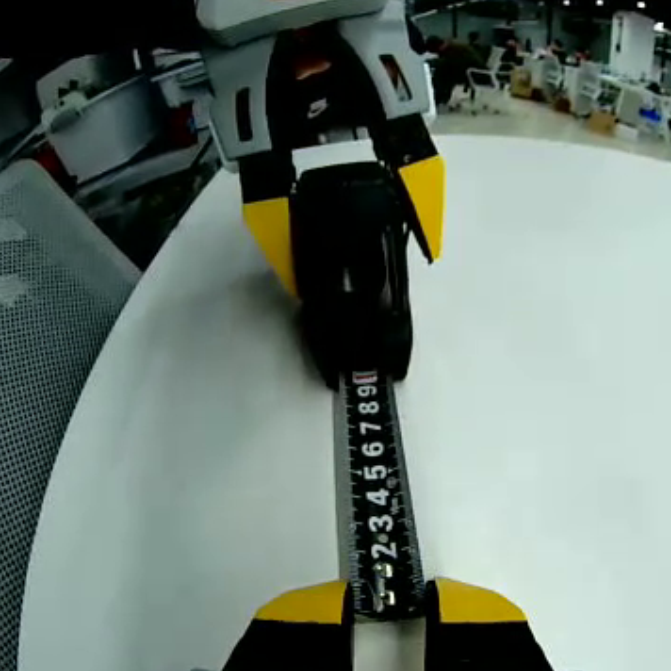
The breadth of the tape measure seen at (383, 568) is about 2.5 cm.
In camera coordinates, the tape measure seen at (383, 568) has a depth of 11.9 cm.
